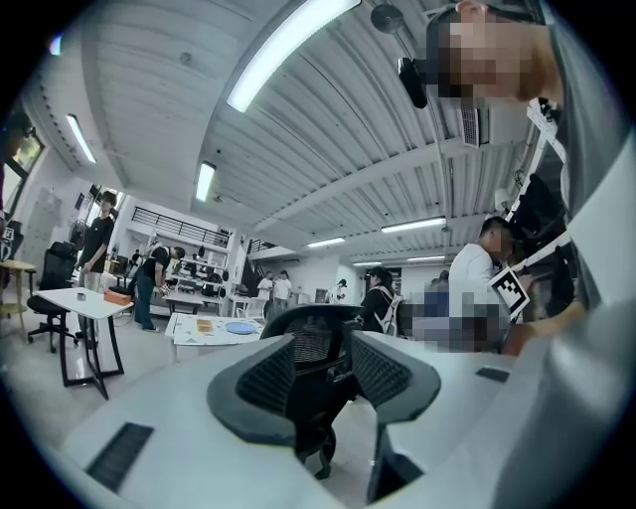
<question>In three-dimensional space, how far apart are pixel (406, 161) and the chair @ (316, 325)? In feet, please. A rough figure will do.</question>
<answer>7 feet</answer>
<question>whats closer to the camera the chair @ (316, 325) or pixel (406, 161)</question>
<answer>the chair @ (316, 325)</answer>
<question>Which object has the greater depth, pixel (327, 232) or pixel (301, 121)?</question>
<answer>pixel (327, 232)</answer>
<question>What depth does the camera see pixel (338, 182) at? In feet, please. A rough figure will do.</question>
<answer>7 feet</answer>
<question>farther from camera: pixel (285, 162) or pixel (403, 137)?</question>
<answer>pixel (285, 162)</answer>
